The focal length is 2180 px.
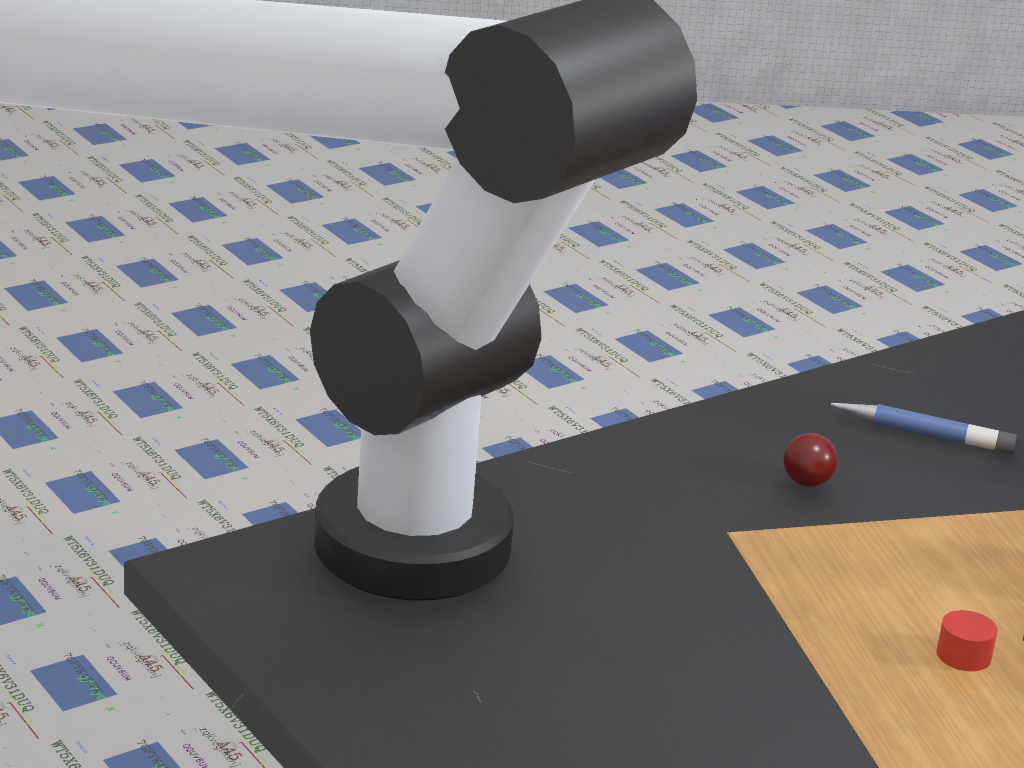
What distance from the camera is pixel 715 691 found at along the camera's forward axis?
4.475 feet

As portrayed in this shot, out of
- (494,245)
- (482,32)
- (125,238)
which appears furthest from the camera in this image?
(125,238)

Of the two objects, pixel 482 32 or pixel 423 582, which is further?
pixel 423 582

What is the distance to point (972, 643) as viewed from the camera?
1.394 m

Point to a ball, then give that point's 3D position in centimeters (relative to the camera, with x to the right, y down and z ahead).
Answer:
(810, 459), at (21.6, 5.5, 157.9)

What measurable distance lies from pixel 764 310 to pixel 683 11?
37.13 inches

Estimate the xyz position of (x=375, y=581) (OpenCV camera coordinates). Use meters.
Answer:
(-0.089, 0.129, 1.422)

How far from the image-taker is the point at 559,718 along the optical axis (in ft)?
4.352

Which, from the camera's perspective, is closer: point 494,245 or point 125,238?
point 494,245

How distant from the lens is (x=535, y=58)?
1.197 meters

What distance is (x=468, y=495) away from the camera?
1.446m

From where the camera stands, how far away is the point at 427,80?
125.1 centimetres

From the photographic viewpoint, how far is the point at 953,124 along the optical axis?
165.42 inches

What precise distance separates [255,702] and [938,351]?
750 millimetres

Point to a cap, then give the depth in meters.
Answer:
(966,640), 1.394 meters

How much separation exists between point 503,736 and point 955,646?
308 mm

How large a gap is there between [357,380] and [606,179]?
2.474 m

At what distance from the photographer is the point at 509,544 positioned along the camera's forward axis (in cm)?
146.4

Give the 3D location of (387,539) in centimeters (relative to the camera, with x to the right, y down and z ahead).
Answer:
(-8.2, 10.2, 142.7)
